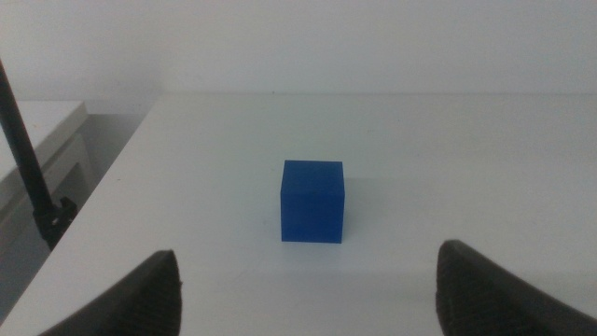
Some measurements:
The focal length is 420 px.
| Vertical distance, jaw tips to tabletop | 0.15 m |
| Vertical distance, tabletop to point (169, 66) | 0.04 m |
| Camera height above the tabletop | 0.24 m |
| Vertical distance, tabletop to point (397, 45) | 0.07 m |
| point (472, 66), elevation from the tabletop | 0.04 m |
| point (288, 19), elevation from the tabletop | 0.11 m |
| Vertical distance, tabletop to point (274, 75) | 0.03 m |
